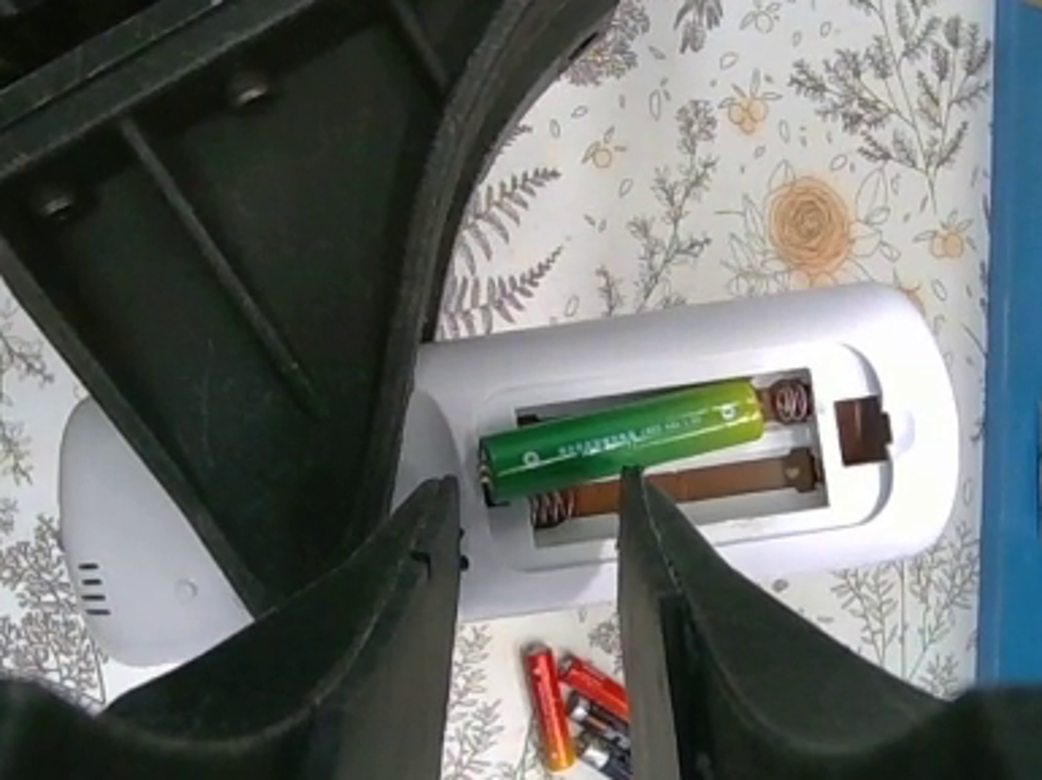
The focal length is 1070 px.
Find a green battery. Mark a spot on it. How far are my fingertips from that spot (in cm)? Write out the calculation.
Where the fingertips would meet: pixel (537, 501), depth ≈ 14.9 cm
Green battery: pixel (688, 421), depth ≈ 15.7 cm
Ahead = object depth - fingertip depth = 15.7 - 14.9 = 0.8 cm
Right of the fingertips ≈ 2.2 cm
Down from the fingertips ≈ -1.1 cm
Total distance = sqrt(ahead^2 + right^2 + down^2) = sqrt(0.8^2 + 2.2^2 + (-1.1)^2) = 2.6 cm
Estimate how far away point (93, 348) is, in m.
0.142
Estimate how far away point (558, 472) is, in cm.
15.6
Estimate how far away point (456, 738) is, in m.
0.375
